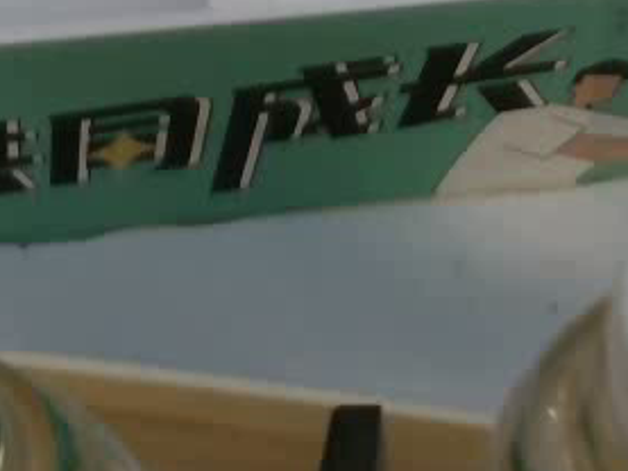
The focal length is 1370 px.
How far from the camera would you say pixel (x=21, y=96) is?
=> 28.6 cm
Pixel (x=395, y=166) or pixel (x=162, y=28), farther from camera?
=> pixel (x=395, y=166)
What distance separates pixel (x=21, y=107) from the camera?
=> 29.1 cm
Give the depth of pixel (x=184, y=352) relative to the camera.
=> 32.2 cm
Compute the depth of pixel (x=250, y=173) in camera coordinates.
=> 31.7 cm
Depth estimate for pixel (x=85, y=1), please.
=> 31.5 cm
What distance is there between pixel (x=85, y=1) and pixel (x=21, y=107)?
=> 3.7 cm
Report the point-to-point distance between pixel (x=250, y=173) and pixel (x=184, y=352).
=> 4.4 cm
